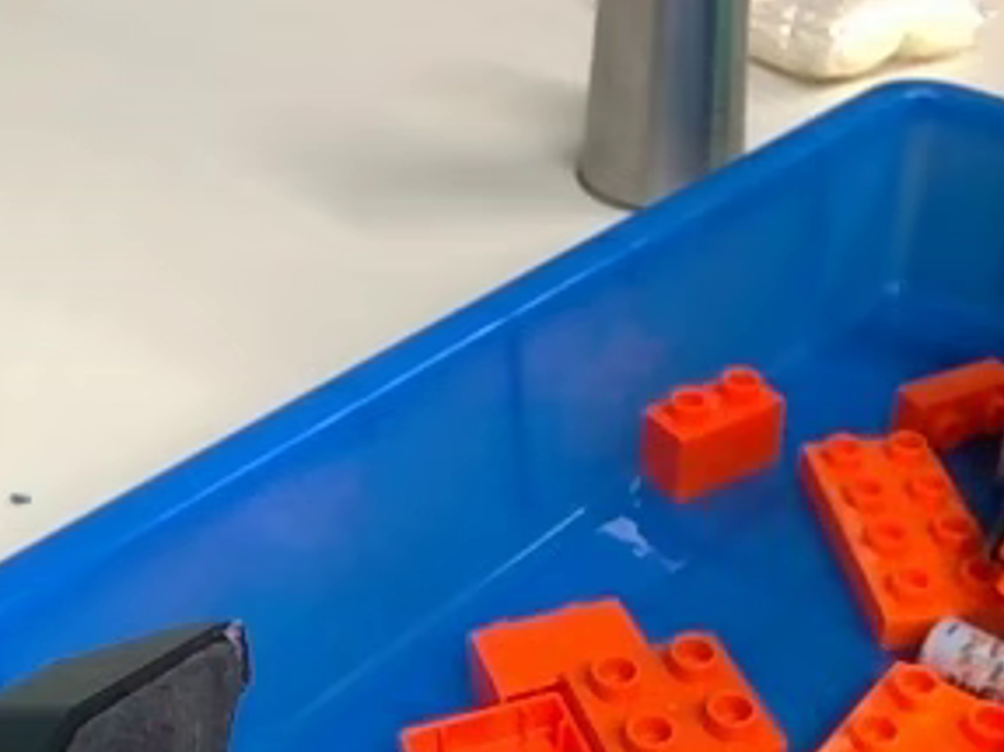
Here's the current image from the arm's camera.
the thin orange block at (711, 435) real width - 24 mm
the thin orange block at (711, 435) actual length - 35 mm
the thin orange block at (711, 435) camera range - 309 mm
